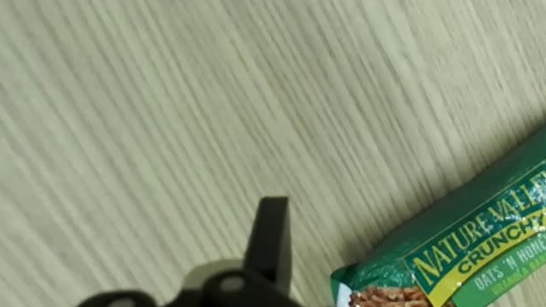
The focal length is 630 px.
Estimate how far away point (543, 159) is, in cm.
22.4
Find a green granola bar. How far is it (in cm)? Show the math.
Location: (490, 232)
Edge pixels: (460, 187), (524, 277)
Apparent size = sqrt((524 - 460)**2 + (277 - 187)**2) = 110 px
True size ~ 4.0 cm
Depth = focal length * true size / apparent size = 630 * 4.0 / 110 = 22.9 cm
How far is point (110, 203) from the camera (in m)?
0.219
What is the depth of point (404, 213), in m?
0.242
